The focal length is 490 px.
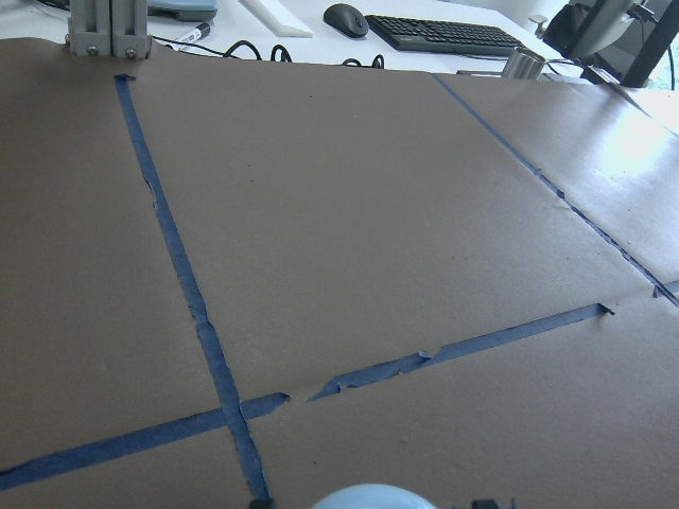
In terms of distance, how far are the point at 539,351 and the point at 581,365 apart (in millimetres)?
32

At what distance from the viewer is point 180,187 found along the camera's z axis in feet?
1.19

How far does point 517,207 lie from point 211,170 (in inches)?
11.35

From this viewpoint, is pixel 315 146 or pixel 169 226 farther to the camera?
pixel 315 146

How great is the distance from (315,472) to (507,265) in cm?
24.4

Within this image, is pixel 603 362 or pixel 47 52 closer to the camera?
pixel 603 362

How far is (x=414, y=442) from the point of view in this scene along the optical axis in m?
0.26

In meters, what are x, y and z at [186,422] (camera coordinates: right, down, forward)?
(-0.074, 0.080, 0.239)

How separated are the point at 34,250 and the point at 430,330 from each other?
24.7cm

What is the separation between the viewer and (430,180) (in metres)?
0.47

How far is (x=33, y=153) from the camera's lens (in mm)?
346

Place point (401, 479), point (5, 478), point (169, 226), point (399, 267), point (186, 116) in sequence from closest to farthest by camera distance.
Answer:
point (5, 478)
point (401, 479)
point (169, 226)
point (399, 267)
point (186, 116)

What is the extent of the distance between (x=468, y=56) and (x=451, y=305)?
914 millimetres

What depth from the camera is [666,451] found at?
30.7cm

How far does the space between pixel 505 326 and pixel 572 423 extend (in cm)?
7.6

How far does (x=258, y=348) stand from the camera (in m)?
0.28

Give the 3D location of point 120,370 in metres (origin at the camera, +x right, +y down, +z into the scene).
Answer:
(-0.111, 0.057, 0.248)

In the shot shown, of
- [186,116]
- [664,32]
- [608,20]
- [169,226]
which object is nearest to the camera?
[169,226]

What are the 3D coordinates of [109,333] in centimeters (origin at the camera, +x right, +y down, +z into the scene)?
(-12.2, 4.0, 26.2)

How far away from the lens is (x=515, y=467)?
0.27 meters

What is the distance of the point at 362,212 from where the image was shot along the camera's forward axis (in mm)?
403

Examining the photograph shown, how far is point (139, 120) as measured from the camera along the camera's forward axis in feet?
1.35

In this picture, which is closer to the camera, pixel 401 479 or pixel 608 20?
pixel 401 479
